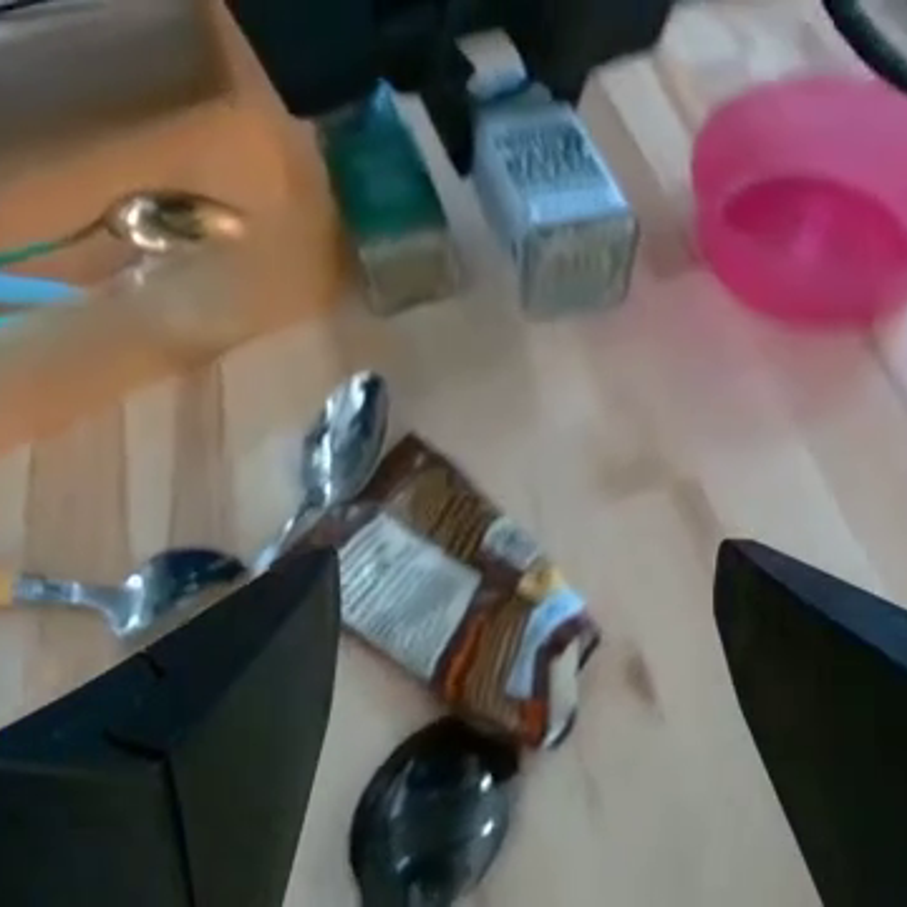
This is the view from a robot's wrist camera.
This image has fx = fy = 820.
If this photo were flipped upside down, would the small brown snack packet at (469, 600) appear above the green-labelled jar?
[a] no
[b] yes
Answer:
b
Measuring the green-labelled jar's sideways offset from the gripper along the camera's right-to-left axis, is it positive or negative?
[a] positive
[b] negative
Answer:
a
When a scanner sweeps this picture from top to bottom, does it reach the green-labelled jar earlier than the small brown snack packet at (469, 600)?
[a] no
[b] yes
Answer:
b
